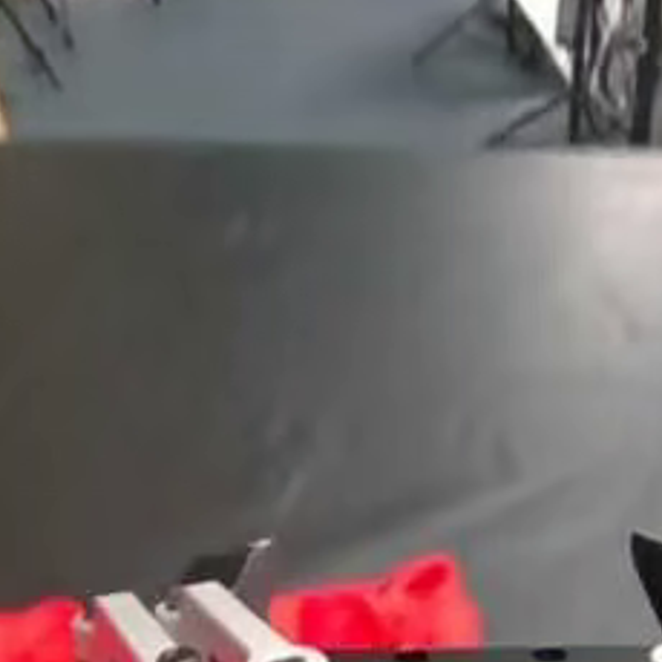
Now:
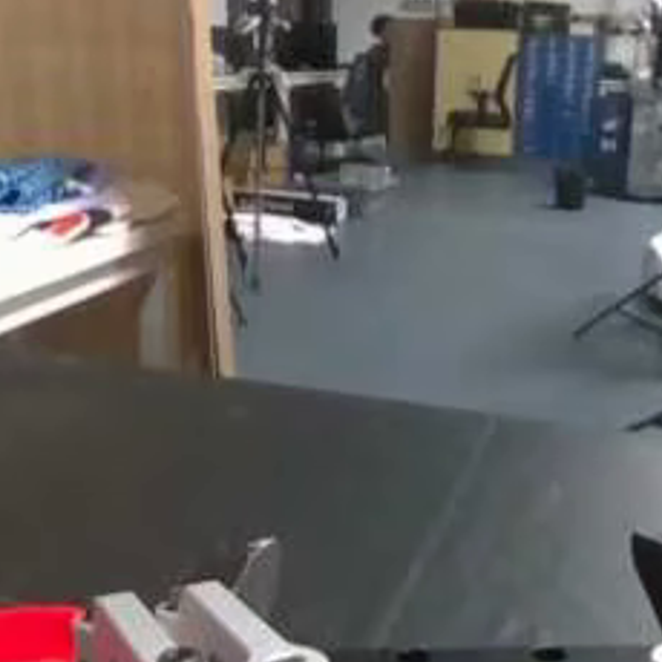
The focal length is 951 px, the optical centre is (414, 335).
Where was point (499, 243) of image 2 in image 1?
out of view
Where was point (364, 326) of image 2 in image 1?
[191, 75]
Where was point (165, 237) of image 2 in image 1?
out of view
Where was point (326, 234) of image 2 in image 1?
out of view
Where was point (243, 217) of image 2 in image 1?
out of view
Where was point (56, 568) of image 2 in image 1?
out of view
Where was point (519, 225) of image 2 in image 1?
out of view
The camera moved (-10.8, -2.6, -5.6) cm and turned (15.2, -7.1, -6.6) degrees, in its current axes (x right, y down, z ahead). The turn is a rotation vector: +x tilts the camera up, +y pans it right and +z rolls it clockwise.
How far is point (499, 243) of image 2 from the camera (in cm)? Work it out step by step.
Match in image 1: out of view, so can't triangulate
Depth by eye ≈ 481.7 cm
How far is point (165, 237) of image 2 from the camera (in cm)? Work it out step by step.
Match in image 1: out of view, so can't triangulate
Depth by eye ≈ 125.8 cm
